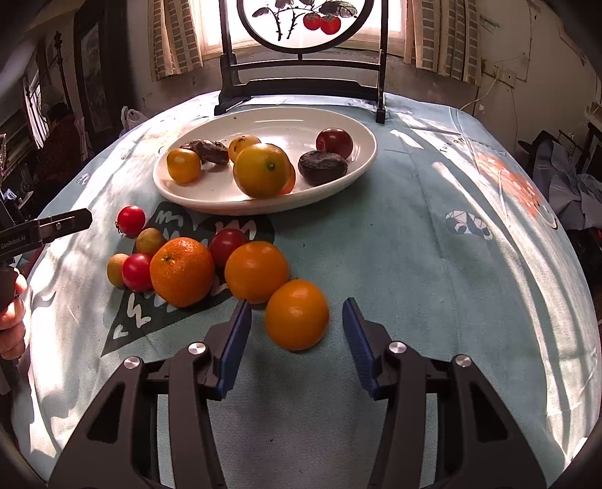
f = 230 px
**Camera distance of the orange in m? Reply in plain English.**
The orange sits about 0.110 metres away.

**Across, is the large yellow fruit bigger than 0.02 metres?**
yes

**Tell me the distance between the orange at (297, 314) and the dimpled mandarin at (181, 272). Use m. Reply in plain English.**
Estimated: 0.072 metres.

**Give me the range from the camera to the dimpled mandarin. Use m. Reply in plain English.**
0.124 metres.

